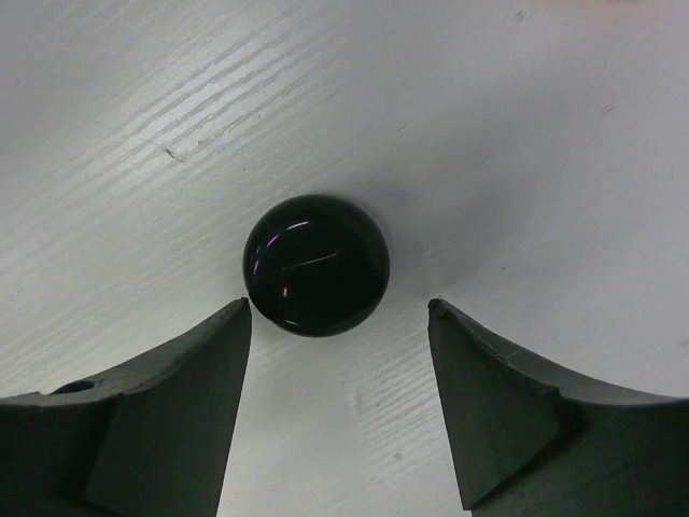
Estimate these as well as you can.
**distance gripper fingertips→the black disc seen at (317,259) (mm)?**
24 millimetres

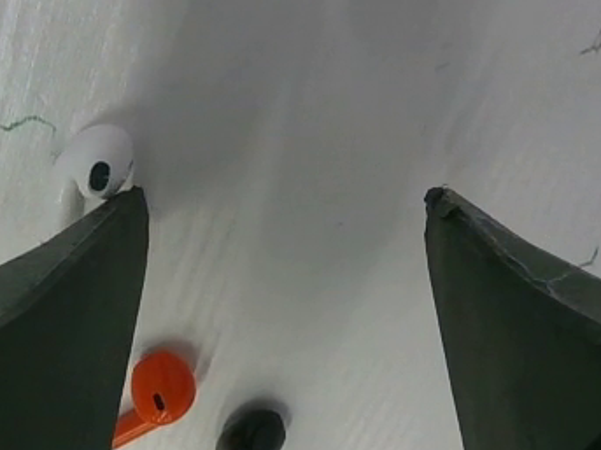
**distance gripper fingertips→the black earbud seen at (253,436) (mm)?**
65 millimetres

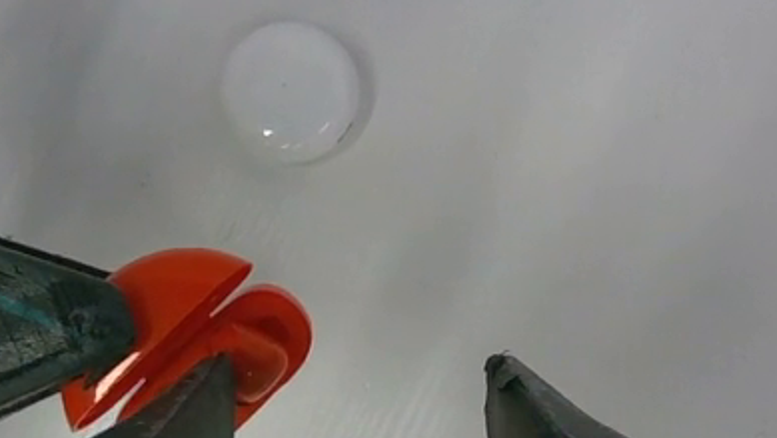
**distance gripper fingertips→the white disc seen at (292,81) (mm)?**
150 millimetres

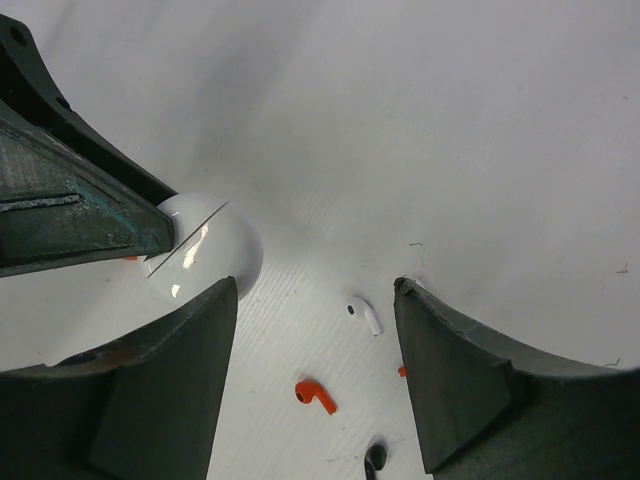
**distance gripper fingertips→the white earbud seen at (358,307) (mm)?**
124 millimetres

